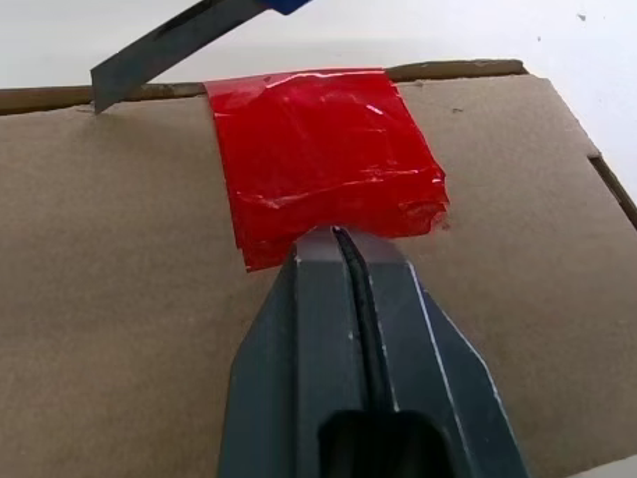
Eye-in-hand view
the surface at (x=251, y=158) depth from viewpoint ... 11.3 cm
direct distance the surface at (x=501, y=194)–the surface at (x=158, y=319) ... 8.0 cm
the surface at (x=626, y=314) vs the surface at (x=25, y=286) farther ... the surface at (x=626, y=314)
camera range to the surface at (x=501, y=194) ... 12.6 cm
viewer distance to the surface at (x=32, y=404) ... 8.3 cm
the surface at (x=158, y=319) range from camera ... 9.5 cm
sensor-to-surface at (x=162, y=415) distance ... 8.6 cm
